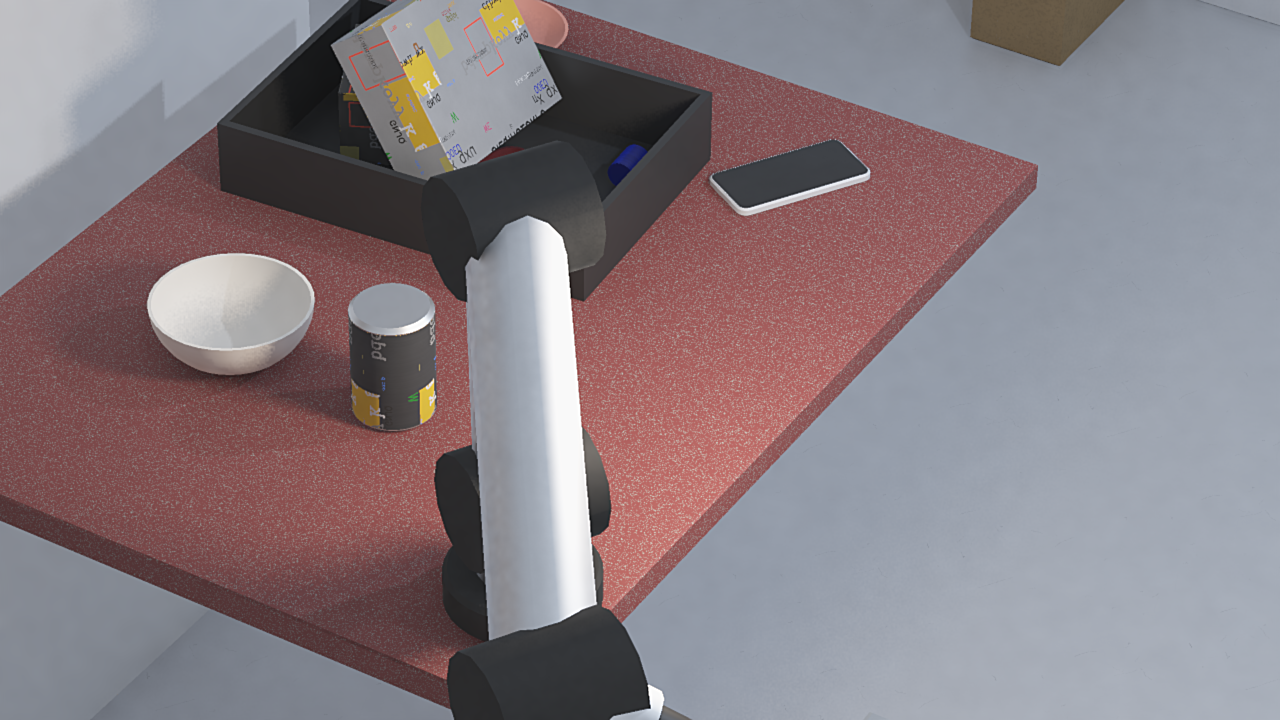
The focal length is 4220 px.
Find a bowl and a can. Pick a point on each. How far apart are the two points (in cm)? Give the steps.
Bowl: pixel (231, 312), depth ≈ 374.8 cm
Can: pixel (392, 357), depth ≈ 357.4 cm
Gap across the image ≈ 15.8 cm
Depth gap = 374.8 - 357.4 = 17.4 cm
Straight-line distance = √(gap across the image² + depth gap²) = √(15.8² + 17.4²) = 23.5 cm
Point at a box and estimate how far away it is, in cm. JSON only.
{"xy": [445, 80], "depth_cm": 384.2}
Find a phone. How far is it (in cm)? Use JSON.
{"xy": [789, 177], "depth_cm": 393.4}
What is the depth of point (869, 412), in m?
4.928
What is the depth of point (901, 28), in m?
5.609
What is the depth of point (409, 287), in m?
3.609
